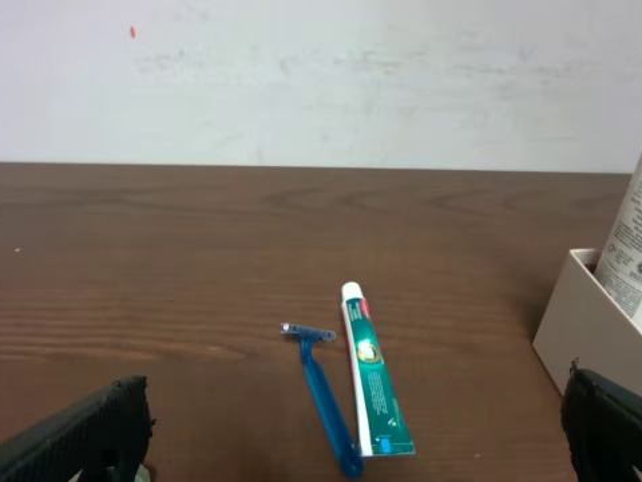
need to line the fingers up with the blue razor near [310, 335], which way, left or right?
left
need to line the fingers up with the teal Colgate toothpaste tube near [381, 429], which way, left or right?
right
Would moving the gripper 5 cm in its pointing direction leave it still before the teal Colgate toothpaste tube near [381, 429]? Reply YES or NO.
YES
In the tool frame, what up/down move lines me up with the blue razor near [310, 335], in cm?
down 14.0 cm
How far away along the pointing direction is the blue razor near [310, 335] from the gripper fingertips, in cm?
19.9 cm
